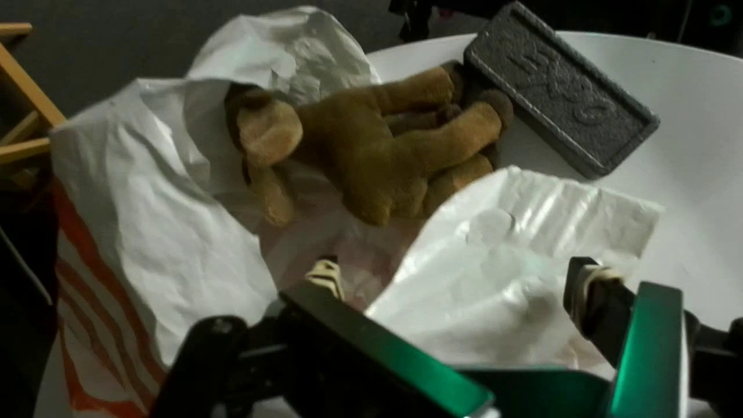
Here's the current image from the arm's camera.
Input: wondering how long the dark grey rectangular block at (587, 116) is
A rough figure will do.
Output: 124 mm
Input: The brown plush toy at (398, 163) and the dark grey rectangular block at (587, 116): which is further from the camera?
Output: the dark grey rectangular block
Input: Determine the distance from the brown plush toy at (398, 163) to the dark grey rectangular block at (587, 116). A rough figure will do.
Output: 136 mm
